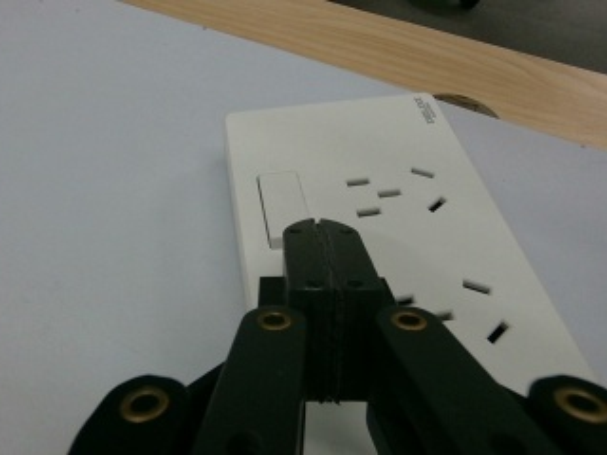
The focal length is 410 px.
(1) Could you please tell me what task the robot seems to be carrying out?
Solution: Pressing a switch
(2) From the camera, how far is the spot at pixel <281, 205>? No need to be exact. Write numbers in words.
Solution: thirteen centimetres
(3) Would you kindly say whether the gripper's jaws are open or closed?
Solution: The gripper's jaws are closed together.
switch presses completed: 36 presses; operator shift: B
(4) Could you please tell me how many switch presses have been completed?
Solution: 36 presses
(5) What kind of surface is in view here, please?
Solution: A pale tabletop with a wood-look edge
